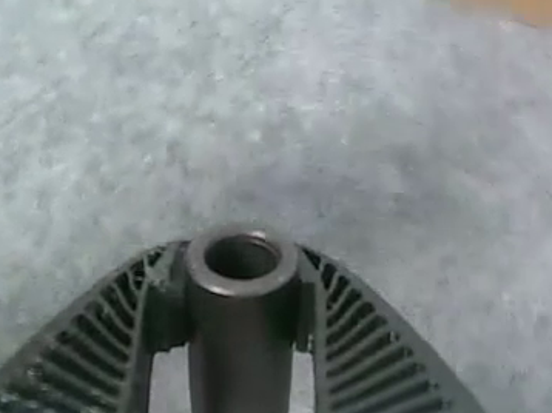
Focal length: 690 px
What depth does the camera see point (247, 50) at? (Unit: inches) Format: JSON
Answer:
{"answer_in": 12}
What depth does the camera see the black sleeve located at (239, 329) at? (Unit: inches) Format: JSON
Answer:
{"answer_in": 5}
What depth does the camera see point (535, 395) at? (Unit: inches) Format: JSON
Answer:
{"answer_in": 9}
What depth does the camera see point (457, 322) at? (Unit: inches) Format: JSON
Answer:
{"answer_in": 10}
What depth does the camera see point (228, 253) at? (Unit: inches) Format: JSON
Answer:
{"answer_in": 5}
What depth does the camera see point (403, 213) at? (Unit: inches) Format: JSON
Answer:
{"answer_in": 11}
